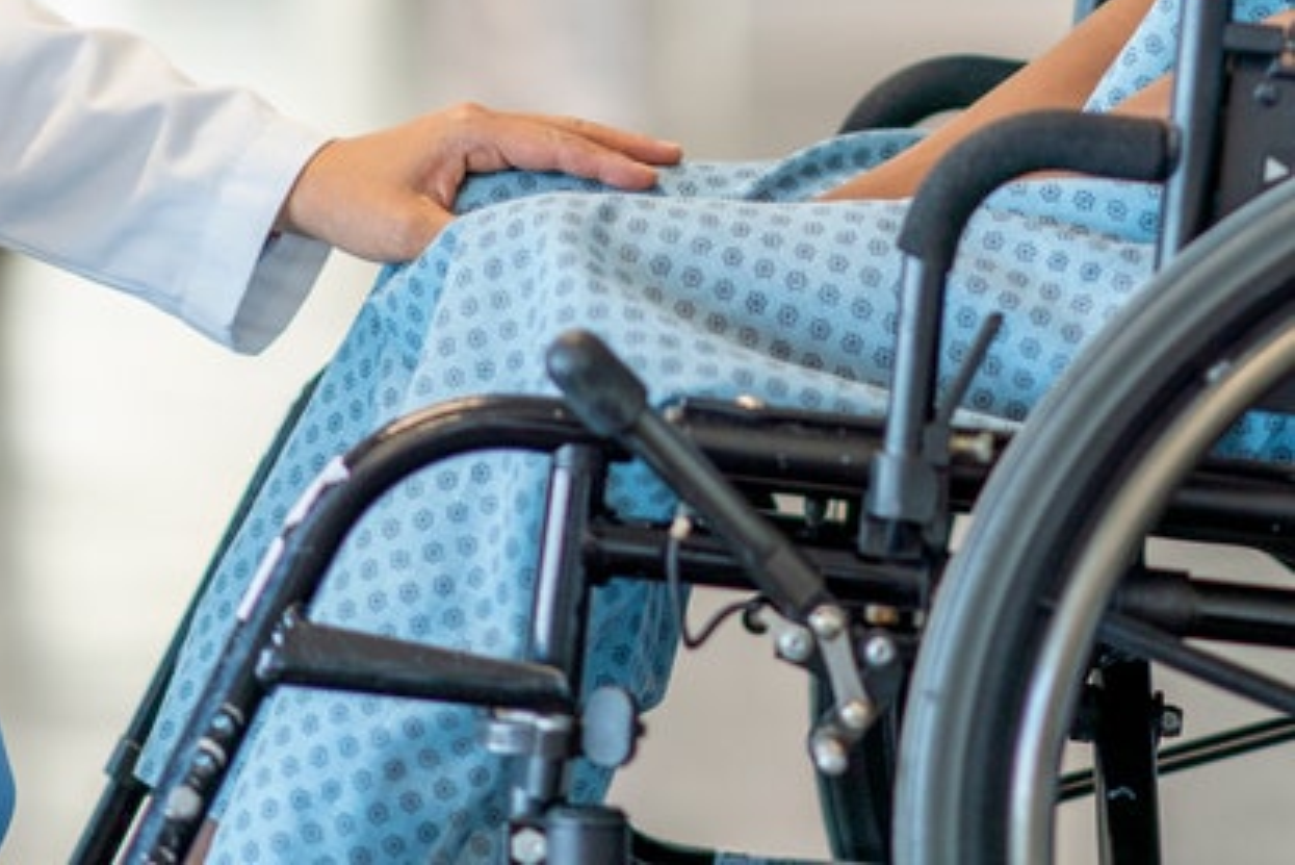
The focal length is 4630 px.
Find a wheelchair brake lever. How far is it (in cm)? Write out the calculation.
Position in the image: (681, 469)
Edge pixels: (553, 341), (819, 607)
Size in the image = sqrt((819 - 553)**2 + (607 - 341)**2) = 376 px
True size ~ 17.0 cm
Depth = focal length * true size / size in the image = 4630 * 17.0 / 376 = 209.3 cm
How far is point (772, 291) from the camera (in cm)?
236.8
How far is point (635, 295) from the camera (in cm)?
232.6
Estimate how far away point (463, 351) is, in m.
2.361
